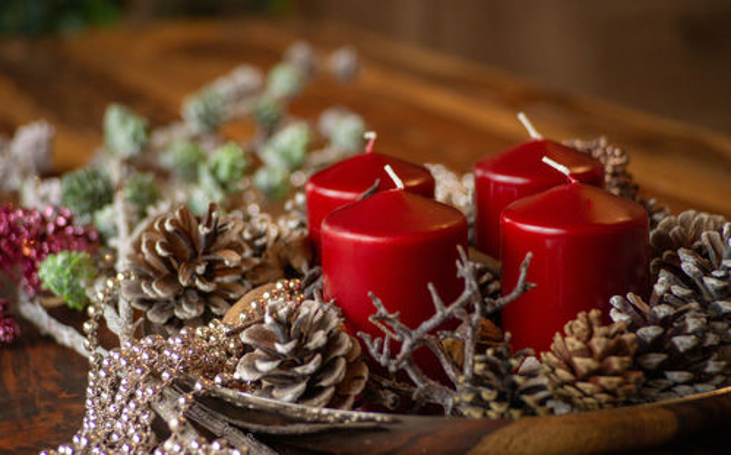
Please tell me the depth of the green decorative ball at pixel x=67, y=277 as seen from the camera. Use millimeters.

About 609 millimeters

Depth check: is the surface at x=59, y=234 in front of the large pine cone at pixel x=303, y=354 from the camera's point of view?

No

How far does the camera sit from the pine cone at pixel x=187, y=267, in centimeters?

About 56 centimeters

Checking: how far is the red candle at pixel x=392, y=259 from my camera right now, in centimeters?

About 51 centimeters

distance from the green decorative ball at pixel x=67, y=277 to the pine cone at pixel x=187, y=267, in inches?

About 3 inches

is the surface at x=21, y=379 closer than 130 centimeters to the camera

Yes

